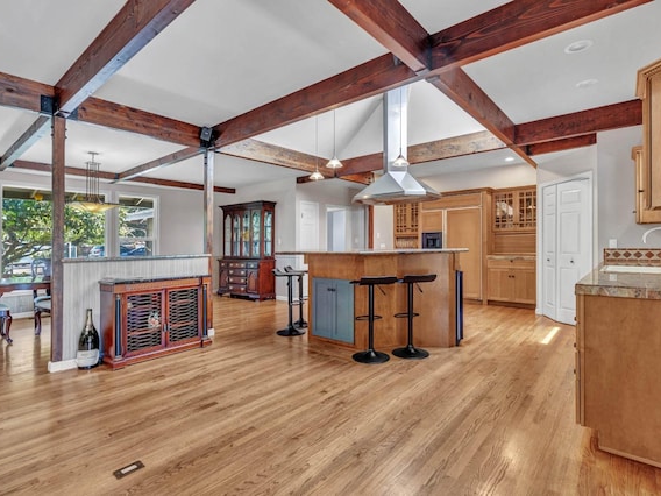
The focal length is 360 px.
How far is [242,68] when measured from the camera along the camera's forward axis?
3114 mm

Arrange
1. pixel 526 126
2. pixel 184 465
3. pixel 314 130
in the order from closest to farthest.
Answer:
pixel 184 465
pixel 526 126
pixel 314 130

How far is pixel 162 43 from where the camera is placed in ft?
9.13

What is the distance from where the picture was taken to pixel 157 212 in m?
7.91

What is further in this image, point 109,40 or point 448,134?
point 448,134

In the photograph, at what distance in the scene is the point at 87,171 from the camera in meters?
6.52

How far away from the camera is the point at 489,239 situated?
21.2ft

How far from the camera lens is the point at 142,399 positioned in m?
2.67

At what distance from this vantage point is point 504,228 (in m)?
6.51

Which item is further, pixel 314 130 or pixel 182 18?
pixel 314 130

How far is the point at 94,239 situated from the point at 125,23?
233 inches

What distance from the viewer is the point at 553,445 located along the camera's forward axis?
6.54 feet

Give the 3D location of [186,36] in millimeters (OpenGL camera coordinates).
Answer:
(-1059, 1559, -2693)

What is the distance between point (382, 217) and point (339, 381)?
5.72 meters

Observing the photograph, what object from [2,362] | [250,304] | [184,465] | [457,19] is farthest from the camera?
[250,304]

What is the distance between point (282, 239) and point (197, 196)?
8.62 feet

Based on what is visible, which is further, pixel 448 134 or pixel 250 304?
pixel 250 304

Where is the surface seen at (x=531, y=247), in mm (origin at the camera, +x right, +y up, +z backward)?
(3600, 9, -6395)

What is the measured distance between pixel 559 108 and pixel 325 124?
2.80 m

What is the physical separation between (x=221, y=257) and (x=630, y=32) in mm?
7467

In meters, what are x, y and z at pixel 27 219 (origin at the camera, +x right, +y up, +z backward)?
(-5.13, 0.48, -6.24)

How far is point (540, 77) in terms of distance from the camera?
10.4ft

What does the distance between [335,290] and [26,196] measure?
5881 millimetres
